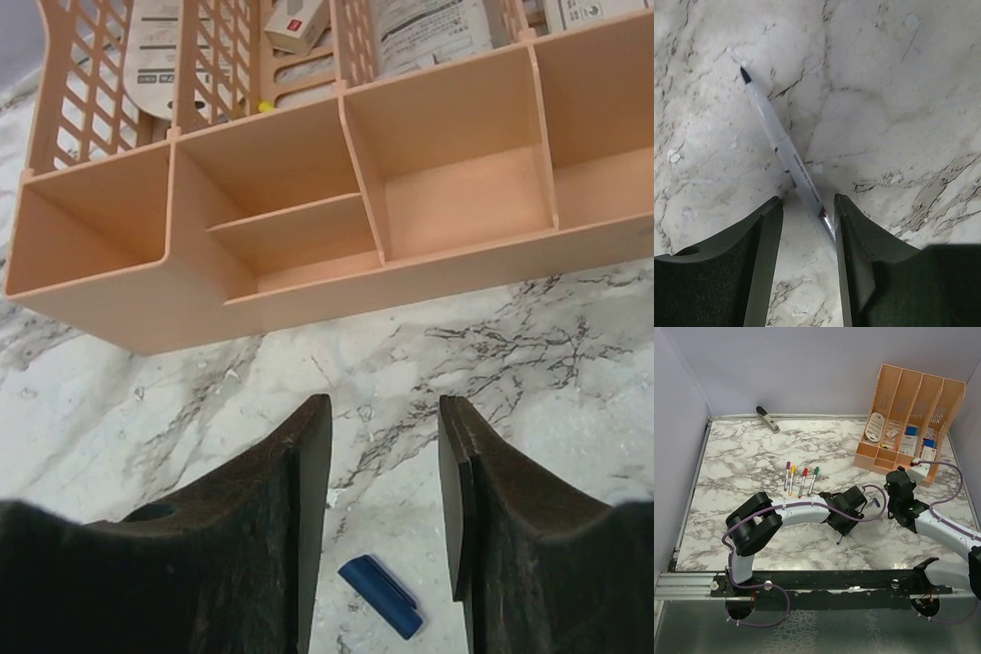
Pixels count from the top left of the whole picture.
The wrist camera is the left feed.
fingertips—the blue cap seen at (380, 596) distance? Reply in plain English.
Around 12.9 centimeters to the blue cap seen at (380, 596).
